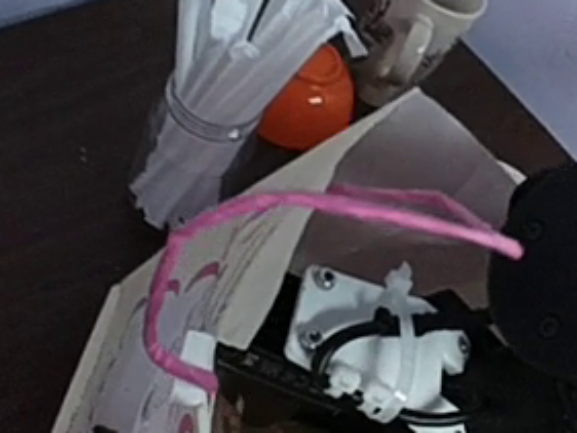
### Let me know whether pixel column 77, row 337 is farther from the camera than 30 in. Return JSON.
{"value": false}

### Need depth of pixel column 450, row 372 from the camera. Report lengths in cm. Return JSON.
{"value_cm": 23.2}

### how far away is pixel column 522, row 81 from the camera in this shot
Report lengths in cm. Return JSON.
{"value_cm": 79.1}

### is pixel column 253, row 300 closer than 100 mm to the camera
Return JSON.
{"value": false}

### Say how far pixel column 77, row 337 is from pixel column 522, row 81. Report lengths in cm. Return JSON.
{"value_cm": 60.2}

